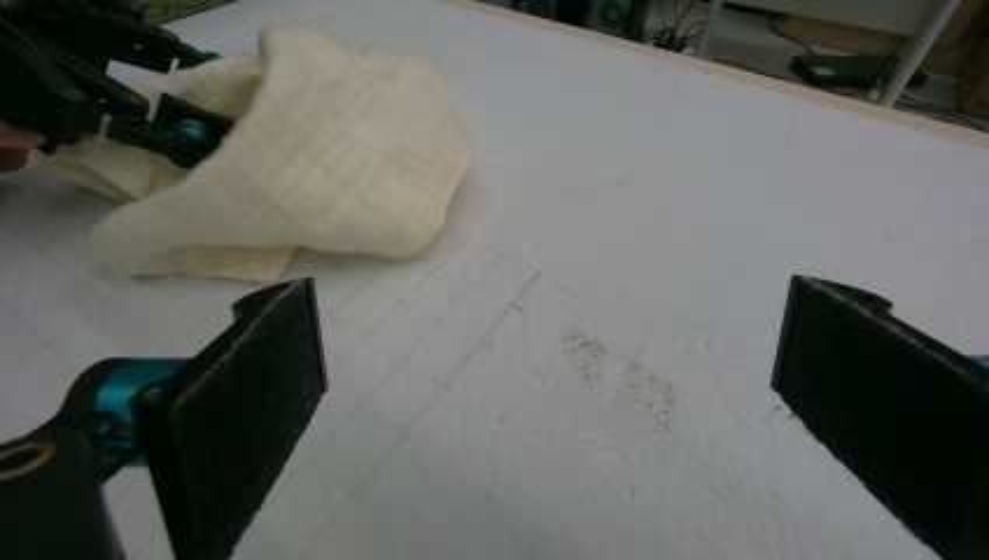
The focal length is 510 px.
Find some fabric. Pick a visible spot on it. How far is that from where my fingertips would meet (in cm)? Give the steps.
Where the fingertips would meet: pixel (534, 309), depth ≈ 11.2 cm
Fabric: pixel (332, 176), depth ≈ 20.1 cm
Ahead = object depth - fingertip depth = 20.1 - 11.2 = 8.9 cm
Right of the fingertips ≈ -7.3 cm
Down from the fingertips ≈ -4.7 cm
Distance = √(ahead² + right² + down²) = √(8.9² + (-7.3)² + (-4.7)²) = 12.4 cm
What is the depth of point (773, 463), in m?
0.170
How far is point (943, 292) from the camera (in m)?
0.229
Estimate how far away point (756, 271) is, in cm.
23.4
